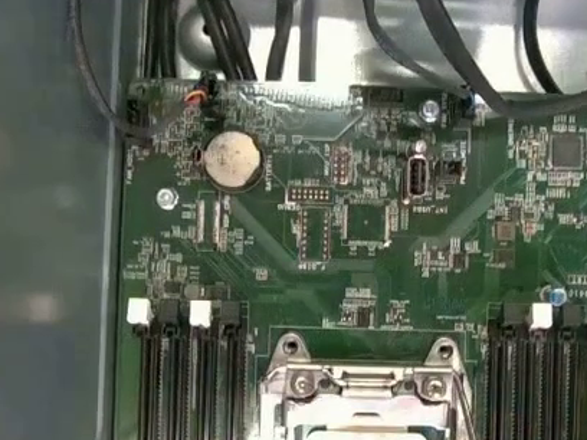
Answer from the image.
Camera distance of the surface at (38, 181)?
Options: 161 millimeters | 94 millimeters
161 millimeters
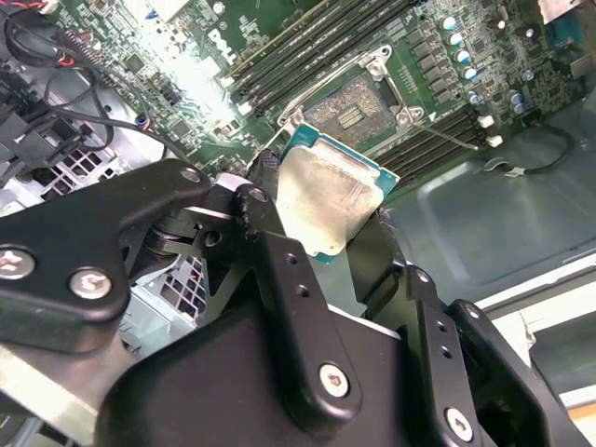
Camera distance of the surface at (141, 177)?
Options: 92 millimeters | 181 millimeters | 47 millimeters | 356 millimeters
92 millimeters
